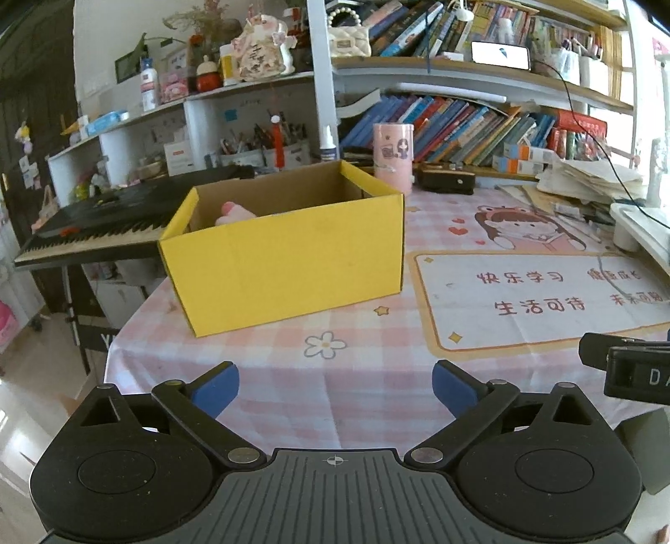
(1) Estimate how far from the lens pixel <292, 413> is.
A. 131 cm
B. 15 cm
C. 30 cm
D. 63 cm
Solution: C
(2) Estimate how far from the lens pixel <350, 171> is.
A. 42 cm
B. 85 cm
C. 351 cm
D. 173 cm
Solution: A
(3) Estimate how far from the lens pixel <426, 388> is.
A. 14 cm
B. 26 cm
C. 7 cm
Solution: B
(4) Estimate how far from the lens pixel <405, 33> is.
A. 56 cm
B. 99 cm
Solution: A
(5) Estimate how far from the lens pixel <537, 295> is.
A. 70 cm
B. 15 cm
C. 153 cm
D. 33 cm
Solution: D
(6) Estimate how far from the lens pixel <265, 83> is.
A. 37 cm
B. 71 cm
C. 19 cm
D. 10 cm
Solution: B
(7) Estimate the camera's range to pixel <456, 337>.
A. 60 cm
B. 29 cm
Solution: B
